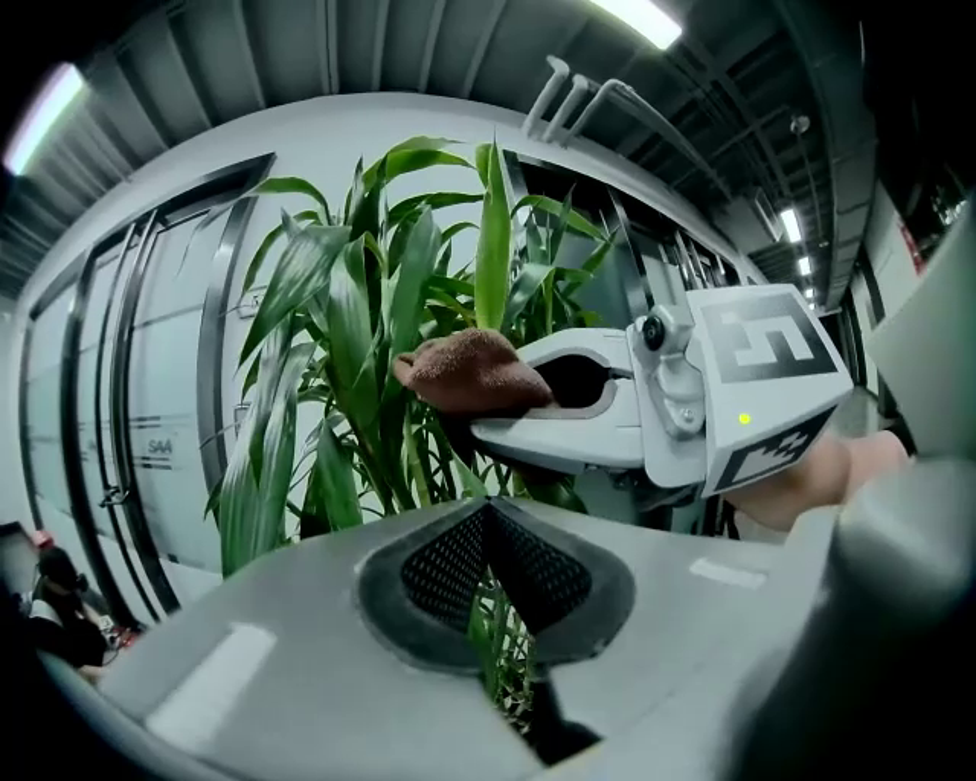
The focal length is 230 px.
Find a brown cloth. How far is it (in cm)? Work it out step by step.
Position in the image: (465, 372)
Endpoints: (399, 380), (526, 365)
Apparent size = √((526 - 399)² + (380 - 365)²) = 128 px
True size ≈ 6.5 cm
Distance = focal length · true size / apparent size = 230 · 6.5 / 128 = 11.7 cm
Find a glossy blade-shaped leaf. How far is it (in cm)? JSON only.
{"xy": [493, 258], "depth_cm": 16.9}
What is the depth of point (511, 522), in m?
0.087
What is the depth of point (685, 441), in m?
0.085
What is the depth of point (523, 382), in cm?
11.9
